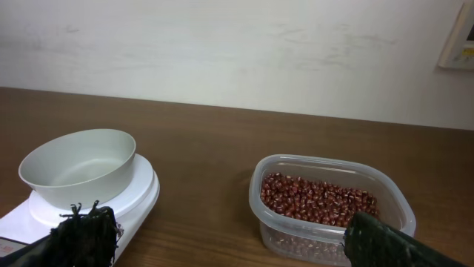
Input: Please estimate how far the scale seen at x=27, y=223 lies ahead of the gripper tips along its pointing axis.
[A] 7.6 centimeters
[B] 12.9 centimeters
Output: B
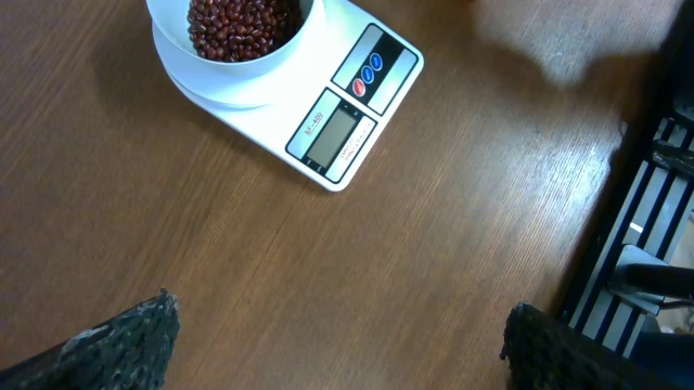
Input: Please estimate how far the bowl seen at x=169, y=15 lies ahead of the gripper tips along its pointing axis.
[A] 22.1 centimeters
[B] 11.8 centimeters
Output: A
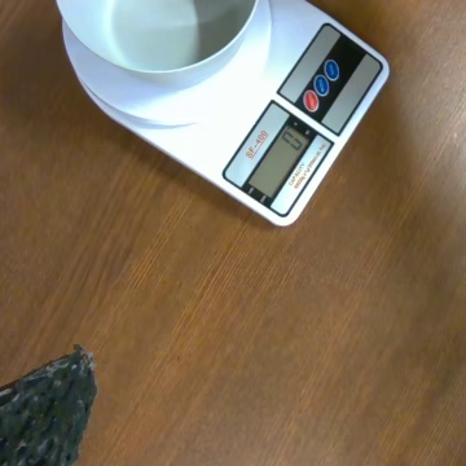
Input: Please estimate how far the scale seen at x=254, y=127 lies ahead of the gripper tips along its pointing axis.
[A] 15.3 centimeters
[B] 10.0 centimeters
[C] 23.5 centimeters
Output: C
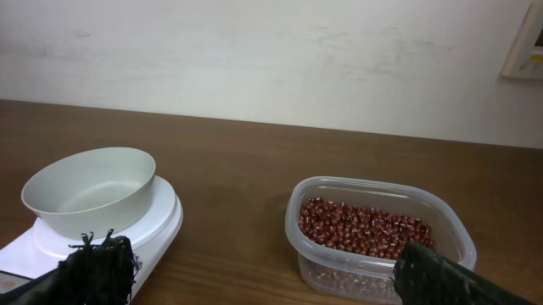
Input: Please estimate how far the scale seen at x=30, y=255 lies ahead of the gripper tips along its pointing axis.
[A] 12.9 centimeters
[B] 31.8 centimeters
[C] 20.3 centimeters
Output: A
